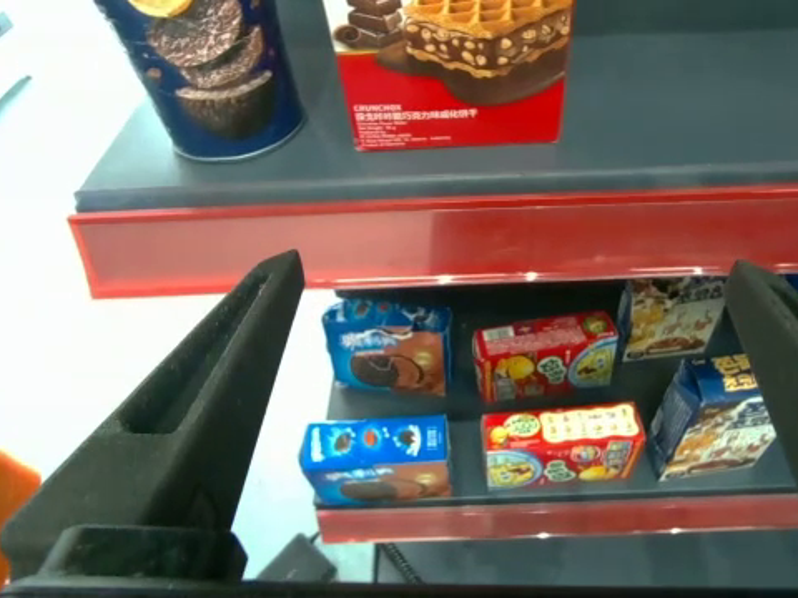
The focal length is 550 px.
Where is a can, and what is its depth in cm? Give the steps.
Position in the image: (206, 50)
Edges: (145, 86), (283, 49)
Apparent span = √((283 - 145)² + (86 - 49)²) = 143 px
Real span ≈ 6.1 cm
Distance = focal length × real span / apparent span = 550 × 6.1 / 143 = 23.5 cm
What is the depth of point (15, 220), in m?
1.713
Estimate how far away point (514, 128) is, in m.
0.252
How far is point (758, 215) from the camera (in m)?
0.244
